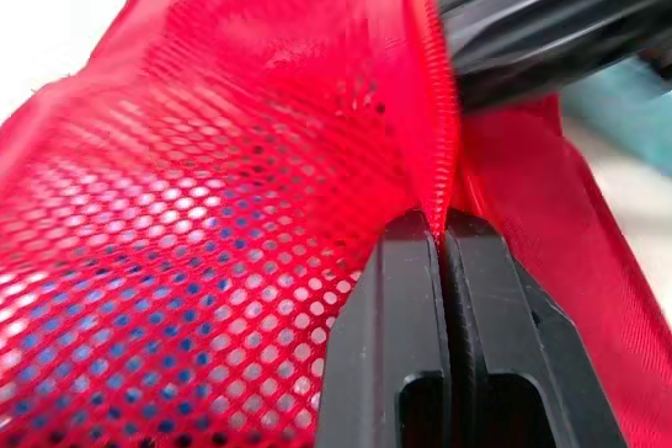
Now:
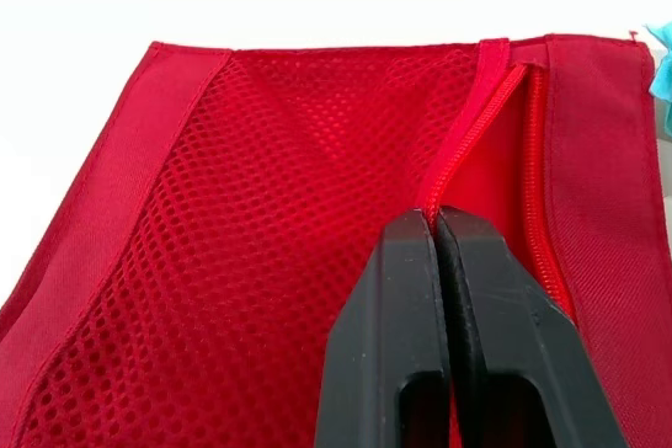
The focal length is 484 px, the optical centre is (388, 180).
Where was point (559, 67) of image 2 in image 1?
hidden
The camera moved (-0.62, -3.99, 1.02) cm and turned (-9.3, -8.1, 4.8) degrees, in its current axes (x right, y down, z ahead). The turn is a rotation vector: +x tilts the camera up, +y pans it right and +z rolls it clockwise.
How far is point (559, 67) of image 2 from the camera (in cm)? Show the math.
Match in image 1: hidden, so can't triangulate
Depth ~ 13.7 cm
